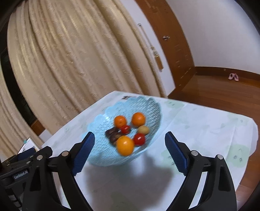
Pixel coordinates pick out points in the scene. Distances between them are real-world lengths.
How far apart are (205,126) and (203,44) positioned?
219.7cm

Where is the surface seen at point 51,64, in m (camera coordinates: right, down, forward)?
(-0.545, -0.297, 0.499)

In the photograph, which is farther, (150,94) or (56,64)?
(150,94)

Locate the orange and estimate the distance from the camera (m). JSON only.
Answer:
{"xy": [125, 145], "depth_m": 0.182}

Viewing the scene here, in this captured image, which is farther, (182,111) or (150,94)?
(150,94)

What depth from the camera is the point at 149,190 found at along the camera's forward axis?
0.385 ft

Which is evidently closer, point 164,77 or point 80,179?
point 80,179

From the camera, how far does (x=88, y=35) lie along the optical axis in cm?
63.3

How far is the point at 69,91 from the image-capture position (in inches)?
24.62

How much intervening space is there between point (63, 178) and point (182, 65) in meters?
1.978

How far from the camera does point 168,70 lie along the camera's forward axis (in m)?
1.331

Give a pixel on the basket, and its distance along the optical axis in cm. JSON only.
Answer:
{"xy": [101, 146], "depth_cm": 24.5}

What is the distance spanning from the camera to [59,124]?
68.4 cm

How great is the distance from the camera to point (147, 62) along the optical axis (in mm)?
908

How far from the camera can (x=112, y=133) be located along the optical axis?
24.2 cm

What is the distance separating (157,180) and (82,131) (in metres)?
0.375

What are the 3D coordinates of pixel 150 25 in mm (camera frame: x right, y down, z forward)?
(306, -1126, 1030)

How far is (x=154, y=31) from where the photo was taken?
1.082m

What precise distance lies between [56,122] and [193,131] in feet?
2.942
